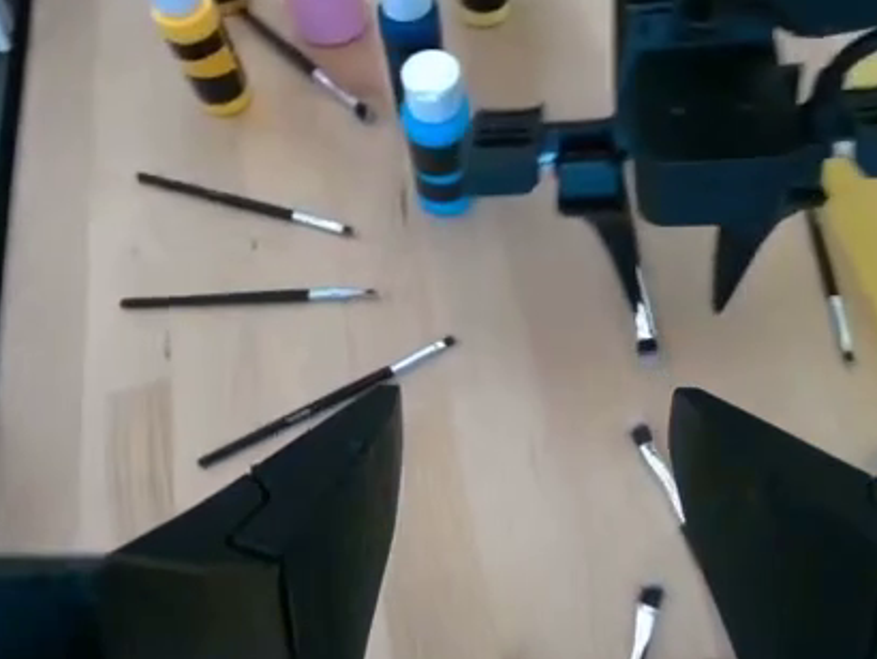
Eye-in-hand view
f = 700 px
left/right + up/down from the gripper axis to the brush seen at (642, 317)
0.072 m to the right, 0.077 m down
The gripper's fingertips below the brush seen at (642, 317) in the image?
yes
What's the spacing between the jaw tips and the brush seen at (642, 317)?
0.254 m
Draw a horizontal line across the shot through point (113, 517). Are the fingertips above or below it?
above
